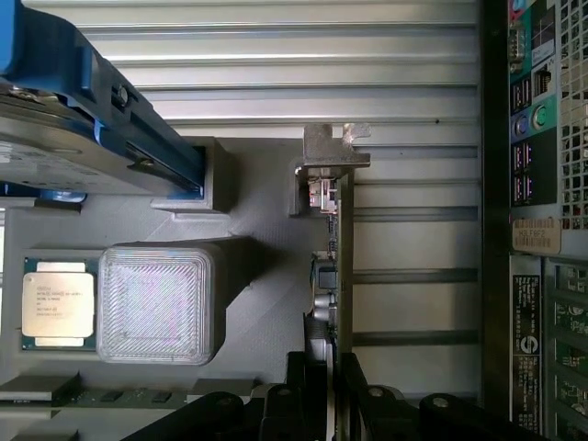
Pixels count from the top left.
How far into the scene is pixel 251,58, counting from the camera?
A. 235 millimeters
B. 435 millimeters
A.
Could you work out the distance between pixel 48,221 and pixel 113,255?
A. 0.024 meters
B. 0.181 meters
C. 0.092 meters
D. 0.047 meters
B.
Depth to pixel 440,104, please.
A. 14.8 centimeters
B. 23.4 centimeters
B.
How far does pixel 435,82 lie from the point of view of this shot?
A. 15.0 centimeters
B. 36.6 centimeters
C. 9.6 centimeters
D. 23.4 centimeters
D.
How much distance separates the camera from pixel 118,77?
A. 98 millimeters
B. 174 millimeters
A.
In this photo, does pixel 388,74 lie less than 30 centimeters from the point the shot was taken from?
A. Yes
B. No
A.
